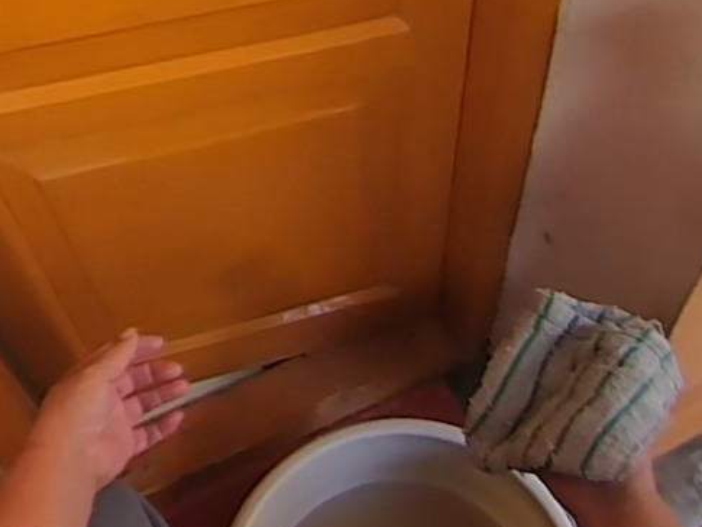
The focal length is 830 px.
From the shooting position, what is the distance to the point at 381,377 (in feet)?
3.702

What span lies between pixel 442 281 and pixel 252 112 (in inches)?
14.24

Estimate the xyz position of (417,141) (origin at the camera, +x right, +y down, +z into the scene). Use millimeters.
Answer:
(70, -128, 858)

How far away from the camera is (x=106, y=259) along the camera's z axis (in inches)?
34.47

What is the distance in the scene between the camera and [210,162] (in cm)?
82.9

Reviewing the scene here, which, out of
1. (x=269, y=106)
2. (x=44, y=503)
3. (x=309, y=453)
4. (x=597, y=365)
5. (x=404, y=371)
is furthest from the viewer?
(x=404, y=371)

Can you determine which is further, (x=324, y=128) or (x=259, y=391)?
(x=259, y=391)

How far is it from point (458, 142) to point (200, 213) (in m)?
0.282

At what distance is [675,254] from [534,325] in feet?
0.554

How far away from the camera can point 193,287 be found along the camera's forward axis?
0.963 metres

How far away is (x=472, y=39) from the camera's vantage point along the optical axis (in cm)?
75.3

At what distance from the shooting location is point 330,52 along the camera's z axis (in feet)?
2.418

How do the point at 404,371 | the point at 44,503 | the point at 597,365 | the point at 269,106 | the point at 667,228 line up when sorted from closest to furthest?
the point at 44,503
the point at 597,365
the point at 667,228
the point at 269,106
the point at 404,371

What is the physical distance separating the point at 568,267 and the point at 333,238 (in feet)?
0.884

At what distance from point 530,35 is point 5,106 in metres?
0.449

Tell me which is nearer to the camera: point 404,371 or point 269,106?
point 269,106

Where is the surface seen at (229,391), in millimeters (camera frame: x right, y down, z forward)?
(-163, 172, 1116)

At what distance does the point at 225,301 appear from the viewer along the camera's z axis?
3.295ft

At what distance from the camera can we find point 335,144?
2.748 feet

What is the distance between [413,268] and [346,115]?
0.913 ft

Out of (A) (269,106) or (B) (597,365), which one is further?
(A) (269,106)

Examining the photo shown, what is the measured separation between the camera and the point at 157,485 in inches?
40.06

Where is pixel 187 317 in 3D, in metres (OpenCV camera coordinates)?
(-0.196, 0.065, 0.995)
